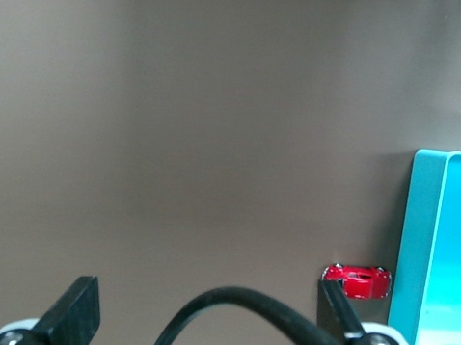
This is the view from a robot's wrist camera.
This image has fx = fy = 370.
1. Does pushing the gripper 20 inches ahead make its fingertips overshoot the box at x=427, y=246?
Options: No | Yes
Yes
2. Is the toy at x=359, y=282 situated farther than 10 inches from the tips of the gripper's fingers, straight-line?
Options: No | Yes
Yes
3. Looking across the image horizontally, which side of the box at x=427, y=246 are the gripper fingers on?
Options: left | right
left
